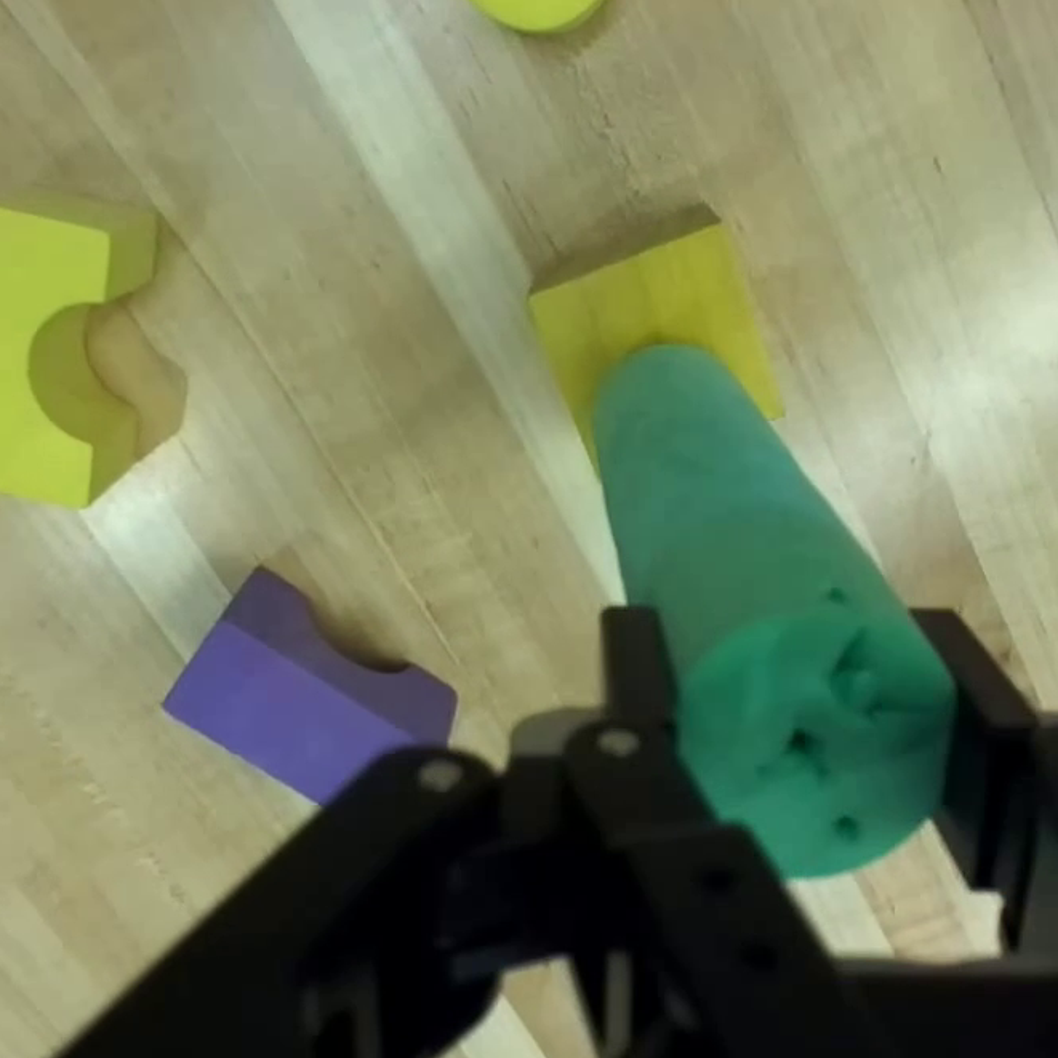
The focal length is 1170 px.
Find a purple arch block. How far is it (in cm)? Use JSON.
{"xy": [308, 711], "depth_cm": 33.8}
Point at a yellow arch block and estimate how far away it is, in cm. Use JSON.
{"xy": [58, 252], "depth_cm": 29.2}
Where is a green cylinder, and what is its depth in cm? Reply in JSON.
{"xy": [812, 716], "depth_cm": 14.3}
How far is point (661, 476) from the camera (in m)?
0.196
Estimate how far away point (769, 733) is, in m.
0.143
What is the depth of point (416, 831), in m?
0.108
